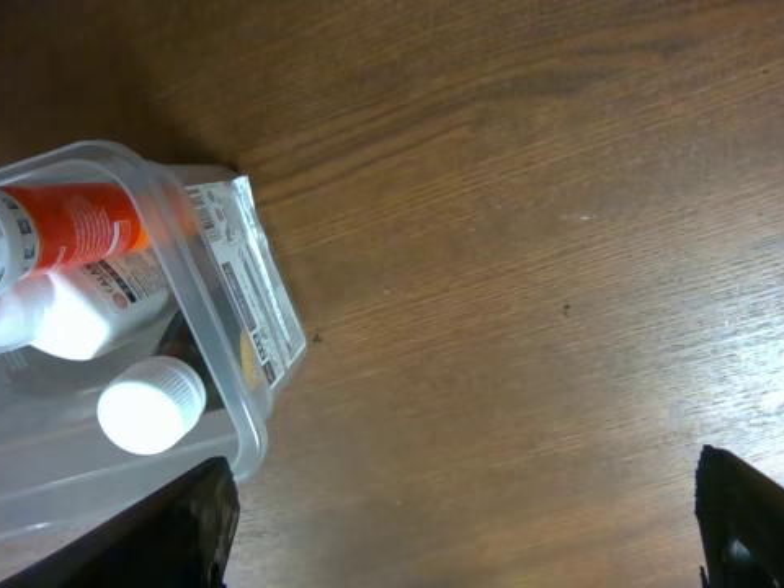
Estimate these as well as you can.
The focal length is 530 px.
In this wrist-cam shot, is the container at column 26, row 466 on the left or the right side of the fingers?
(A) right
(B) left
B
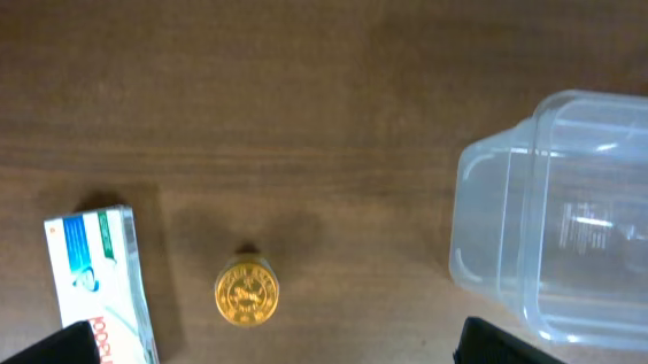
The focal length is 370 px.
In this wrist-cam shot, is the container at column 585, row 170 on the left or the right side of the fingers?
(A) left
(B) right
B
